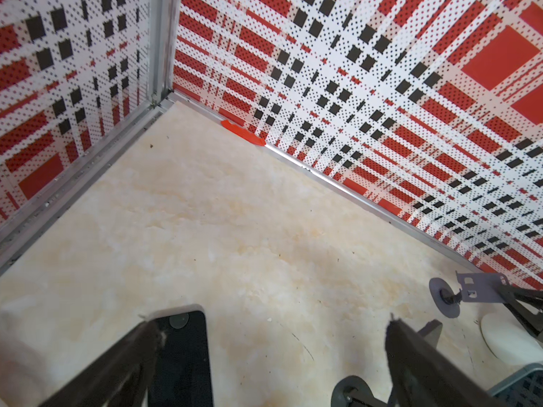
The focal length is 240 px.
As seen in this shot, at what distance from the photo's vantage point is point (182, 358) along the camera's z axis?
30.1cm

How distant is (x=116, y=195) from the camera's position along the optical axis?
1.217ft

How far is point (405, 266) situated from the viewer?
0.560 meters

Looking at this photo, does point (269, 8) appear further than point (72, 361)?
Yes

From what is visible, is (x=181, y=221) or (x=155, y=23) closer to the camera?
(x=181, y=221)

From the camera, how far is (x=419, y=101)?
45.9 cm

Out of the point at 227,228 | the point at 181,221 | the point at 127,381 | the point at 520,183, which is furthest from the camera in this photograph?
the point at 520,183

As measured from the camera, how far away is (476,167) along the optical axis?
0.529 m

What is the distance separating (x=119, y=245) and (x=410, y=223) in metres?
0.695

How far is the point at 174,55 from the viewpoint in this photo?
0.501 m

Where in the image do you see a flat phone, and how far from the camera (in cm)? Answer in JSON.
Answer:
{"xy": [185, 357], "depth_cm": 30.3}

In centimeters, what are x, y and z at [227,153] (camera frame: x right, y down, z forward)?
(-9.2, -9.9, 50.7)

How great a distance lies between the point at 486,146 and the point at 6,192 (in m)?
0.810

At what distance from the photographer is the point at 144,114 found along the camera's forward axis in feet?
1.644

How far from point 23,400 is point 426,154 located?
0.715 meters

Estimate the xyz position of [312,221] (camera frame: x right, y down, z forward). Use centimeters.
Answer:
(8.7, 3.6, 51.0)

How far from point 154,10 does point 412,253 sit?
71.5 centimetres

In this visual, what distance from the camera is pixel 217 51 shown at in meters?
0.482
